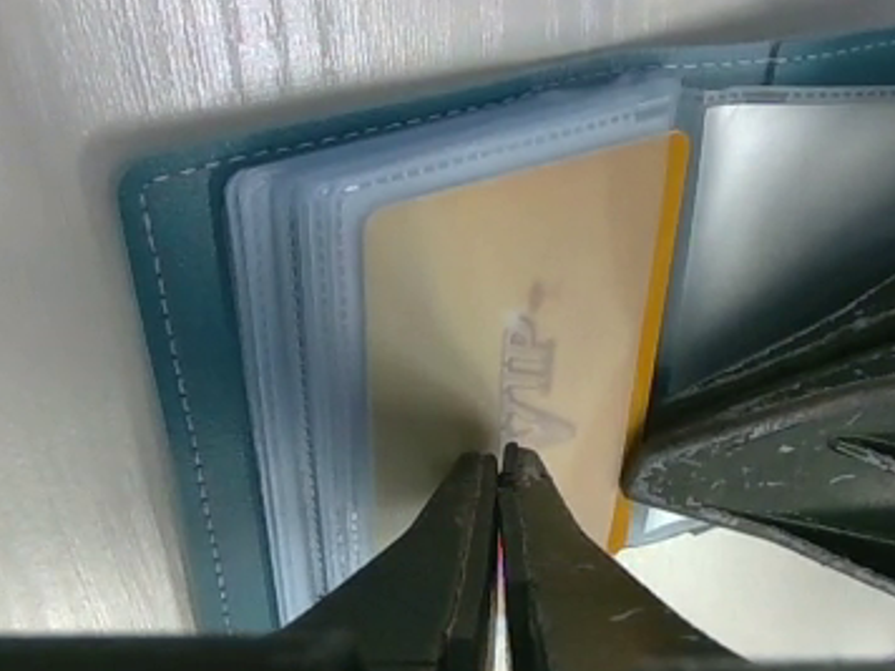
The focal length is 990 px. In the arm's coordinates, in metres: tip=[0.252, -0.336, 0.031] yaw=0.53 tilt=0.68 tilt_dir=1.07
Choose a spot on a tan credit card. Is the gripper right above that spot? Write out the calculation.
Tan credit card: pixel (504, 295)
Spot straight below the gripper: (438, 421)
Gap right in the image ≈ 0.005 m
Gap up in the image ≈ 0.027 m
Image right, in the arm's axes = (cos(yaw), sin(yaw)) = (cos(0.53), sin(0.53)) = (0.863, 0.506)
Image up, in the arm's axes = (-sin(yaw), cos(yaw)) = (-0.506, 0.863)
Move = gap right · image right + gap up · image up = 0.005 · (0.863, 0.506) + 0.027 · (-0.506, 0.863) = (-0.009, 0.026) m
Goal = tip + move = (0.252, -0.336) + (-0.009, 0.026) = (0.243, -0.310) m
Length of the move = √((-0.009)² + 0.026²) = 0.028 m
Lined up (within 0.02 m)? 0.028 ≥ 0.02, so no
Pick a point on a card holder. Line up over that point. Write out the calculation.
Card holder: pixel (189, 373)
Spot straight below the gripper: (438, 421)
Gap right in the image ≈ -0.039 m
Gap up in the image ≈ 0.025 m
Image right, in the arm's axes = (cos(yaw), sin(yaw)) = (cos(0.53), sin(0.53)) = (0.863, 0.506)
Image up, in the arm's axes = (-sin(yaw), cos(yaw)) = (-0.506, 0.863)
Move = gap right · image right + gap up · image up = -0.039 · (0.863, 0.506) + 0.025 · (-0.506, 0.863) = (-0.046, 0.002) m
Goal = tip + move = (0.252, -0.336) + (-0.046, 0.002) = (0.206, -0.334) m
Length of the move = √((-0.046)² + 0.002²) = 0.046 m
Lined up to begin with (within 0.02 m)? 0.046 ≥ 0.02, so no
